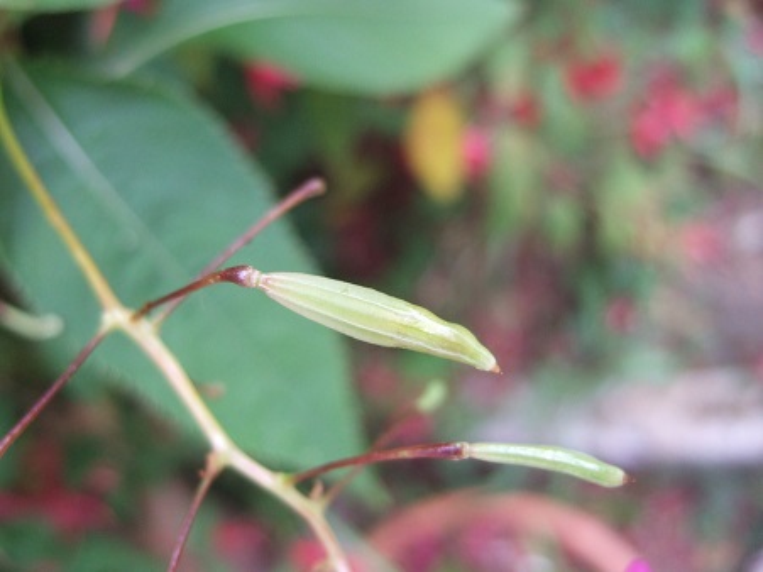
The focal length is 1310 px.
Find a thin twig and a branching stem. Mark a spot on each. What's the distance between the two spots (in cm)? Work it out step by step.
Thin twig: at (389, 456), depth ~ 13.0 cm
Branching stem: at (251, 234), depth ~ 14.4 cm
Difference in the image plane ~ 2.7 cm
Depth difference = 14.4 - 13.0 = 1.4 cm
Straight-line distance = sqrt(difference in the image plane**2 + depth difference**2) = sqrt(2.7**2 + 1.4**2) = 3.0 cm
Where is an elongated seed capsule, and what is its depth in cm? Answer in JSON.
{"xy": [374, 317], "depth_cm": 11.5}
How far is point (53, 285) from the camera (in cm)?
19.4
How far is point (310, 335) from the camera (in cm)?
19.6
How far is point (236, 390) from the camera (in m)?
0.189
